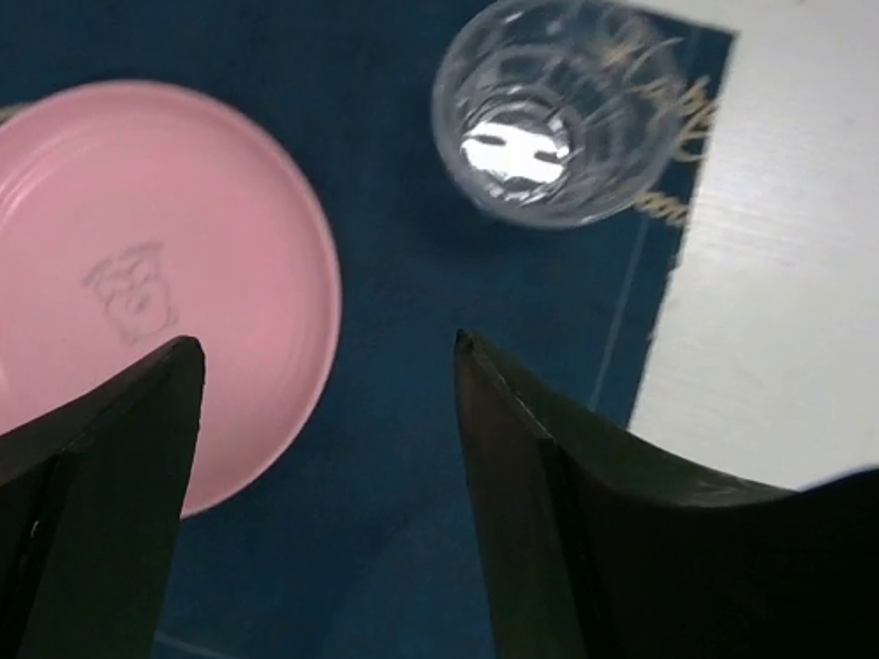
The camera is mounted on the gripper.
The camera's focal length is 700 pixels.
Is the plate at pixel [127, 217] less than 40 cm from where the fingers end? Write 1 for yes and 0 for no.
1

